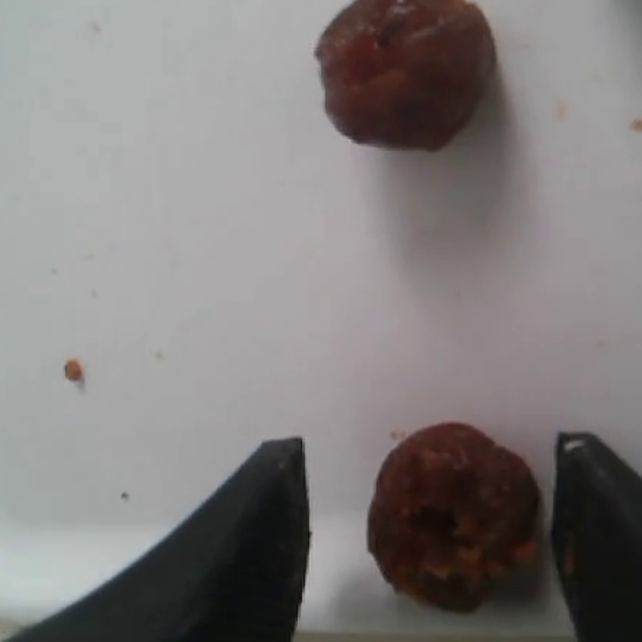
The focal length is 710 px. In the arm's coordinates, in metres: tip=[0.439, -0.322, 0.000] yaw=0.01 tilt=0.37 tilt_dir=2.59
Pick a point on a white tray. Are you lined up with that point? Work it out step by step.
White tray: pixel (254, 276)
Where the gripper would land: (431, 489)
Gap right in the image ≈ -0.042 m
Gap up in the image ≈ 0.032 m
Image right, in the arm's axes = (cos(yaw), sin(yaw)) = (cos(0.01), sin(0.01)) = (1.000, 0.010)
Image up, in the arm's axes = (-sin(yaw), cos(yaw)) = (-0.010, 1.000)
Move = gap right * image right + gap up * image up = -0.042 * (1.000, 0.010) + 0.032 * (-0.010, 1.000) = (-0.042, 0.032) m
New position = tip + move = (0.439, -0.322) + (-0.042, 0.032) = (0.397, -0.290) m
Length of the move = sqrt((-0.042)^2 + 0.032^2) = 0.053 m
Lined up (within 0.02 m)? 0.053 >= 0.02, so no
